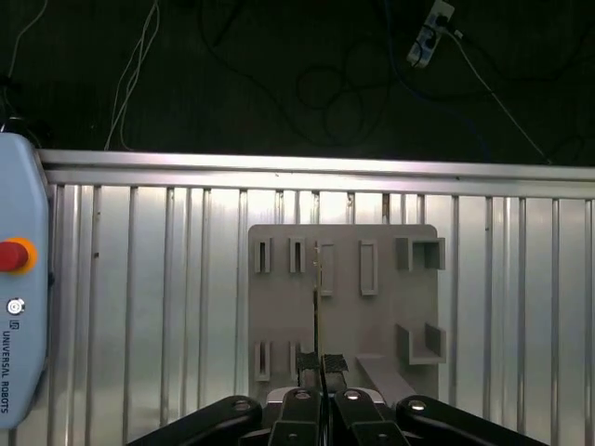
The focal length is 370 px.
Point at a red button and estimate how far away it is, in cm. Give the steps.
Pixel: (13, 253)
Opposite edges: (14, 242), (14, 269)
Size in the image = 269 − 242 = 27 px
Physical size ≈ 2.5 cm
Distance = focal length × physical size / size in the image = 370 × 2.5 / 27 = 34.3 cm
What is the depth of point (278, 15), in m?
1.259
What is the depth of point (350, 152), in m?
1.252
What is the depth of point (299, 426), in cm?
9.3
